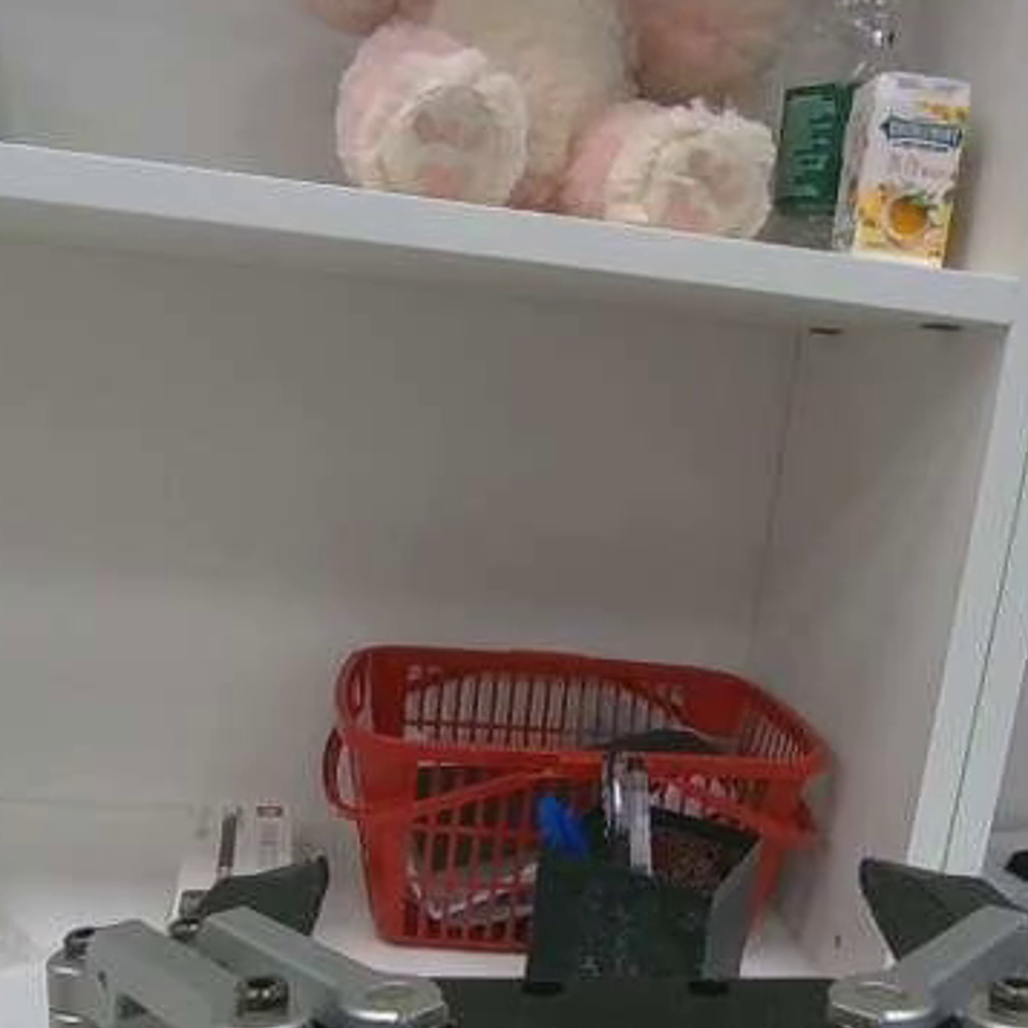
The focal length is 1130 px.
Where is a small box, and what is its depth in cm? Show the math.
Position in the image: (905, 145)
Edges: (847, 158), (958, 175)
Apparent size = √((958 - 847)² + (175 - 158)²) = 112 px
Actual size ≈ 4.6 cm
Depth = focal length · actual size / apparent size = 1130 · 4.6 / 112 = 46.4 cm
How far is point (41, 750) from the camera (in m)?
0.671
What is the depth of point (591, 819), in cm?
48.0
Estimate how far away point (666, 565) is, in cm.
70.1
